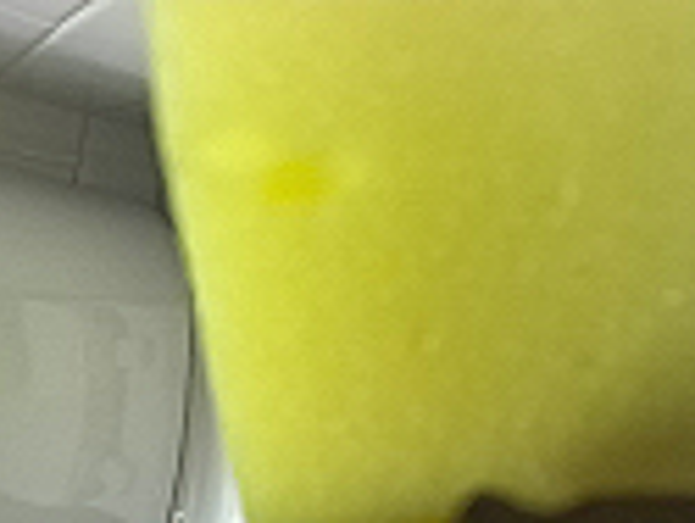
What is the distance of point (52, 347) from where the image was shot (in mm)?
313

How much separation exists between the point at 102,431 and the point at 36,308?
0.317ft

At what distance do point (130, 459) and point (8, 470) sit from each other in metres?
0.075

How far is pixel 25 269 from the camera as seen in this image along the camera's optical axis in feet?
1.013

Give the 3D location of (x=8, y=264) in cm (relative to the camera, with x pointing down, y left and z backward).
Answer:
(0.2, 21.8, -30.3)

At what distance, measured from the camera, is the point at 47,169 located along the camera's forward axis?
44.9 centimetres

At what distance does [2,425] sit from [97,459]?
0.214 feet

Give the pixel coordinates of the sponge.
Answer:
[503,253]

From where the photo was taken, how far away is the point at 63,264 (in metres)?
0.325

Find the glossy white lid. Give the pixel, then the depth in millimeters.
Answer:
[30, 347], 305 millimeters

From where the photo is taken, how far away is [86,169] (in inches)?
18.50

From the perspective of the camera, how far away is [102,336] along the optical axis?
1.097 feet

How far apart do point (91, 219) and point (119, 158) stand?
162 mm

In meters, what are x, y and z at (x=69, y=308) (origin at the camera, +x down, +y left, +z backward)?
(0.032, 0.189, -0.323)

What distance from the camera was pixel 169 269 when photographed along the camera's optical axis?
37.5 cm

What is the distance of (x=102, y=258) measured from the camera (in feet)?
1.125
